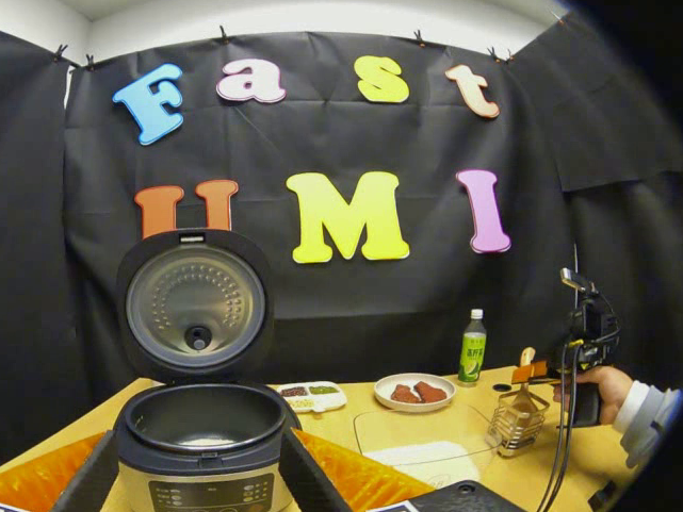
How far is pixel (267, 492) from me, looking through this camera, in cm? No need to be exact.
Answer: 25 centimeters
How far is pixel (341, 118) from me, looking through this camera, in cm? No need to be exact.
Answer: 102 centimeters
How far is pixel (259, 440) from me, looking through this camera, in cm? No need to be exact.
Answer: 28 centimeters
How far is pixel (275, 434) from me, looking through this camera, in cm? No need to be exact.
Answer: 30 centimeters
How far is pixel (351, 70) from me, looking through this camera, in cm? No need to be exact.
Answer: 105 centimeters
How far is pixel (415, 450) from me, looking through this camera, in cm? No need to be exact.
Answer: 44 centimeters
